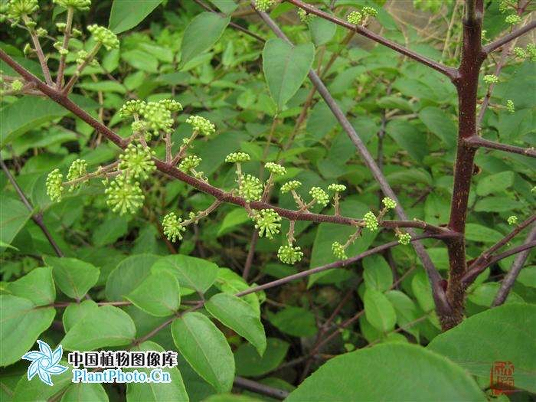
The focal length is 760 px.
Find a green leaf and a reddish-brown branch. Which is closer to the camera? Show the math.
Green leaf: at (205, 349), depth ≈ 55.3 cm
Reddish-brown branch: at (375, 174), depth ≈ 70.0 cm
Compare the depths: 55.3 < 70.0
Closer: green leaf
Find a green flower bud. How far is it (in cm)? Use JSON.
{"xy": [124, 195], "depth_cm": 45.3}
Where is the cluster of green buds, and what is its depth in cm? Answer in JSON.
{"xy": [137, 162], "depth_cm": 45.1}
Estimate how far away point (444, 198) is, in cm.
79.3
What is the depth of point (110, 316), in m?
0.577
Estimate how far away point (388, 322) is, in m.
0.726
